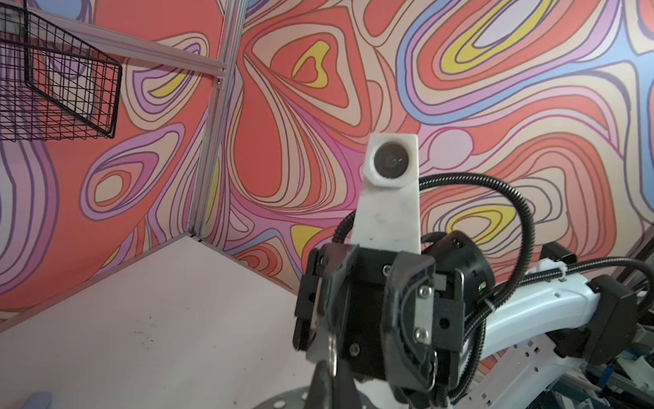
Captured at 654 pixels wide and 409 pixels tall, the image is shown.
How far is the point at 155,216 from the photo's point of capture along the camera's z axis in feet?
2.457

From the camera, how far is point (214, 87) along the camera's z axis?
761mm

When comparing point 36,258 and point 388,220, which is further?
point 36,258

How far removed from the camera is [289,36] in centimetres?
69.2

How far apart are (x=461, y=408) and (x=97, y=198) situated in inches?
29.87

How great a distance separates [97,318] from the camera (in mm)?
547

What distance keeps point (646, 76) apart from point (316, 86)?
0.627m

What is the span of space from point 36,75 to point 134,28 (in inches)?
7.16

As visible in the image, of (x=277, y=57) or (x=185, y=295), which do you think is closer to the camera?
(x=185, y=295)

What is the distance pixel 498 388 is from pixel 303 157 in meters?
0.588

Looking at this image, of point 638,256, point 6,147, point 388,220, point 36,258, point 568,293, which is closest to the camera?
point 388,220

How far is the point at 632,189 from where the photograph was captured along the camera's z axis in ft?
1.852

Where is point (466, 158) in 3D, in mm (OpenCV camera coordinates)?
(307, -95, 636)

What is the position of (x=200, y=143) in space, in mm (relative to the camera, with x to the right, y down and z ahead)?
(-346, -157, 804)

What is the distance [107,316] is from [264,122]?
0.526 meters

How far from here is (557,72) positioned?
0.552m

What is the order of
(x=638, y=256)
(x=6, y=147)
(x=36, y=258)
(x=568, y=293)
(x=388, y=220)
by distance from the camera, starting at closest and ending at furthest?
1. (x=388, y=220)
2. (x=568, y=293)
3. (x=6, y=147)
4. (x=36, y=258)
5. (x=638, y=256)

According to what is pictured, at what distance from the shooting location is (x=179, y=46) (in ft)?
2.047

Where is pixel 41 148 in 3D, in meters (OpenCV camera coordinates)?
(-0.457, -0.083, 0.469)

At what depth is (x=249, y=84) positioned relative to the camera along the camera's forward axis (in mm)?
752

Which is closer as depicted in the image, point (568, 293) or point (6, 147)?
point (568, 293)

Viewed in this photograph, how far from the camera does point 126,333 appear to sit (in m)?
0.541

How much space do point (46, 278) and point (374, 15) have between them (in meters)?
0.813
